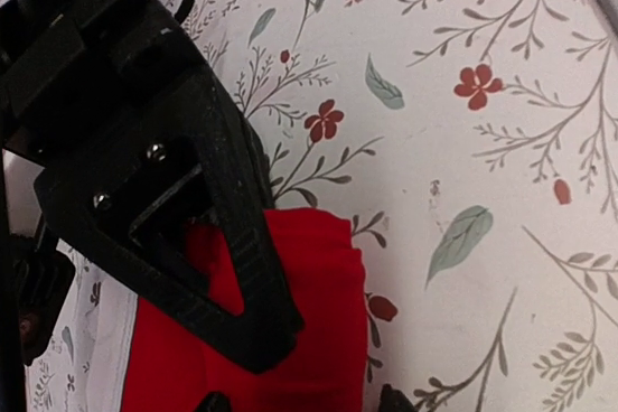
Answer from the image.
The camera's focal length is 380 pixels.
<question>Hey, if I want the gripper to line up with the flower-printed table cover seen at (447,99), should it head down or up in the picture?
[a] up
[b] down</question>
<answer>a</answer>
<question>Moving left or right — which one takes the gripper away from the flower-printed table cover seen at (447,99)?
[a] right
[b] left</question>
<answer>b</answer>
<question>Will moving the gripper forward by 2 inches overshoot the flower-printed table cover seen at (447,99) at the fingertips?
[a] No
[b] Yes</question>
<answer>a</answer>
